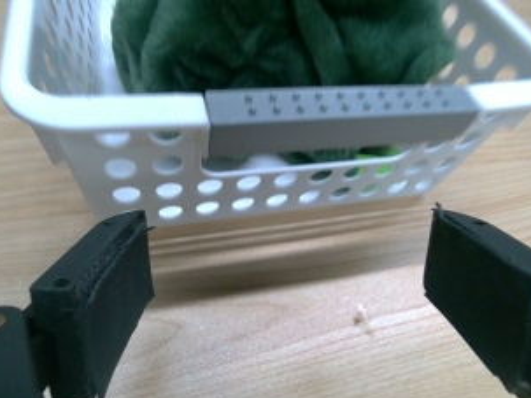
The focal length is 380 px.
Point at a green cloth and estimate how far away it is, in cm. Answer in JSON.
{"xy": [193, 46], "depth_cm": 14.0}
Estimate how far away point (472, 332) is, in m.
0.083
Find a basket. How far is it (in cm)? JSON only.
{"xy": [149, 148], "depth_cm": 10.6}
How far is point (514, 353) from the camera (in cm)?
7.1
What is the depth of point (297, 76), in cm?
16.7
